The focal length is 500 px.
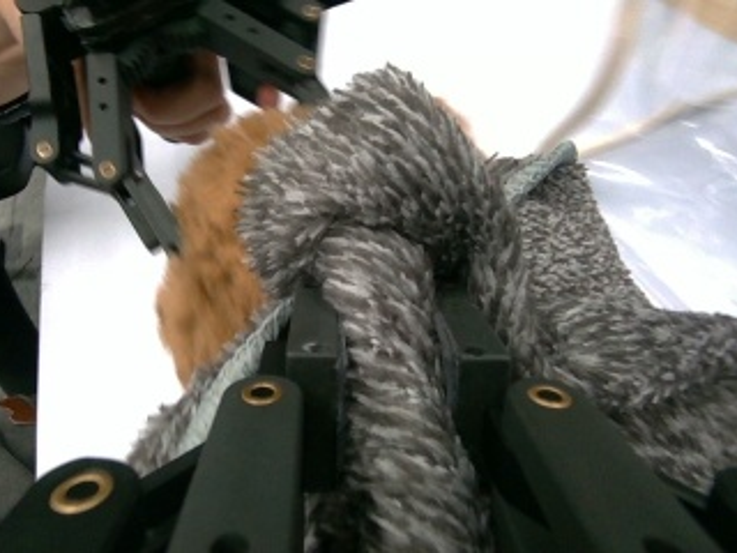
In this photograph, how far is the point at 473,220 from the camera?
9.8 centimetres

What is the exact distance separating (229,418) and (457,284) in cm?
5.4

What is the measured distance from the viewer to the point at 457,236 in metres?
0.098

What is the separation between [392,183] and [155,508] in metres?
0.062

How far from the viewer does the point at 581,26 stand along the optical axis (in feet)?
1.365

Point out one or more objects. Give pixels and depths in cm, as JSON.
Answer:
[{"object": "grey scarf", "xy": [392, 231], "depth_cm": 9.3}]

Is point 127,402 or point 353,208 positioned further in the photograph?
point 127,402

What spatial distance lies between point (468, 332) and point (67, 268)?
29.8cm

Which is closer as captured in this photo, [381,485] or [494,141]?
[381,485]

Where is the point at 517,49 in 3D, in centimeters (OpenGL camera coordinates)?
(11.6, 17.9, -40.4)

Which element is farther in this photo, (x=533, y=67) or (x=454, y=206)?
(x=533, y=67)

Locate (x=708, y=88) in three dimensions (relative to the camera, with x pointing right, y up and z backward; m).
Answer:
(0.225, 0.125, -0.352)

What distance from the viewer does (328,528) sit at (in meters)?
0.071

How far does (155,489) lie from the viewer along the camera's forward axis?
0.061 metres

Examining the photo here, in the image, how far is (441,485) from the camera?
6.9cm

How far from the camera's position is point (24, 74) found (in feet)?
0.887

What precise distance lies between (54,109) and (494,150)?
254 mm

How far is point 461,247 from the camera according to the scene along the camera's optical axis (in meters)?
0.101
